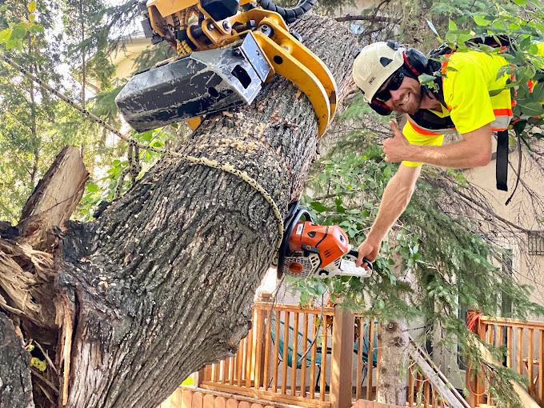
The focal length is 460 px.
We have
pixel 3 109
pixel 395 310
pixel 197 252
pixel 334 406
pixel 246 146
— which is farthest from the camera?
pixel 3 109

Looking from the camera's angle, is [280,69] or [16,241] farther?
[280,69]

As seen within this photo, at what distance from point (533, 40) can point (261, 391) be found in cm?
459

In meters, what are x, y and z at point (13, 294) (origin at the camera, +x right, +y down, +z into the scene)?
(-0.73, 0.26, 1.31)

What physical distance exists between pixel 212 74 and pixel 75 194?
749 millimetres

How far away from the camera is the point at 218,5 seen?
2.03 m

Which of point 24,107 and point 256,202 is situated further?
point 24,107

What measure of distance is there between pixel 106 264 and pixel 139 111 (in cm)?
97

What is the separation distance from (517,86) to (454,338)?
2.83 m

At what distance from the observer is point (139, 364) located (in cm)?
145

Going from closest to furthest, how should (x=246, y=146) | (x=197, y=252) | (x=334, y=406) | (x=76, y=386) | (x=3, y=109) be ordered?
(x=76, y=386) < (x=197, y=252) < (x=246, y=146) < (x=334, y=406) < (x=3, y=109)

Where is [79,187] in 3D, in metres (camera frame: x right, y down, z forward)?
(-0.72, -0.06, 1.72)

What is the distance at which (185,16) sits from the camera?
84.4 inches

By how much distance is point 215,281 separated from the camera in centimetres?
163

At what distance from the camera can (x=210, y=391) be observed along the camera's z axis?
549 cm

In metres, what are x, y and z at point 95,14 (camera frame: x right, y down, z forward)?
(-2.10, -2.25, 5.49)

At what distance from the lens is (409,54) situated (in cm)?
213

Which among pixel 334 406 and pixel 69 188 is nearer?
pixel 69 188

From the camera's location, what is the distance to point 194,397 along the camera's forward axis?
5.51 m

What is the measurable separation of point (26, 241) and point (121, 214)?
12.3 inches

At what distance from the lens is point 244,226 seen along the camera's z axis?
5.79ft

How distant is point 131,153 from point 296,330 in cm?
376

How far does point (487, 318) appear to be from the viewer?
17.8 ft
